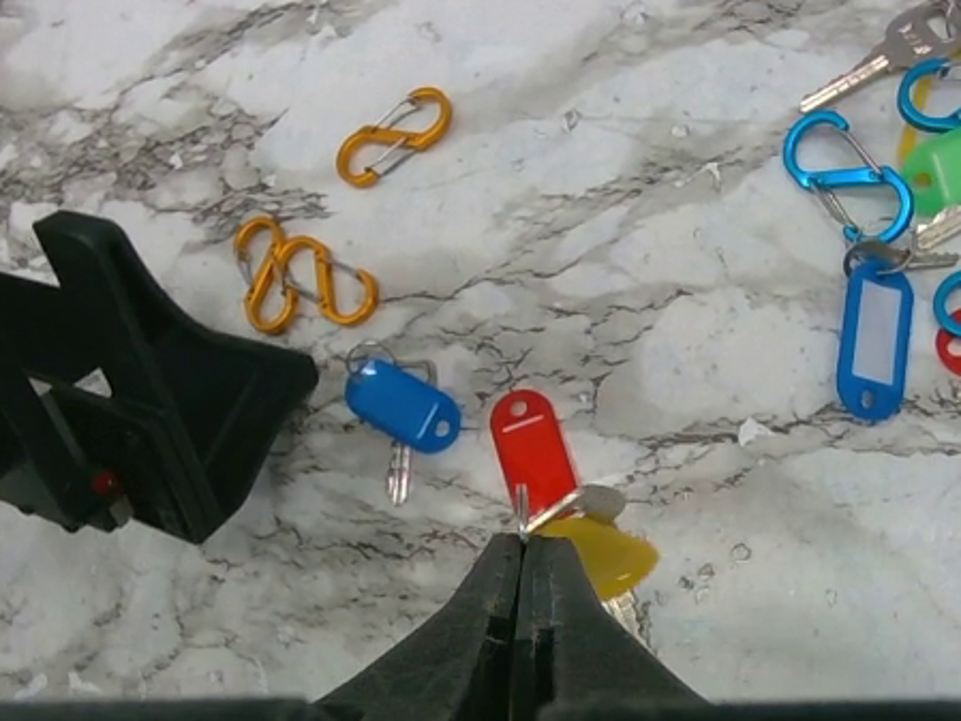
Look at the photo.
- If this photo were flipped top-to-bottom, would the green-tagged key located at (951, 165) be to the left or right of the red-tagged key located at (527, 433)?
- Right.
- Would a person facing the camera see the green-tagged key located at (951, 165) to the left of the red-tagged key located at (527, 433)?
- Yes.
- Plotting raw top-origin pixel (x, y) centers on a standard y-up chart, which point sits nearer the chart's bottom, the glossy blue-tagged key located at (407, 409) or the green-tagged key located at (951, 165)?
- The green-tagged key.
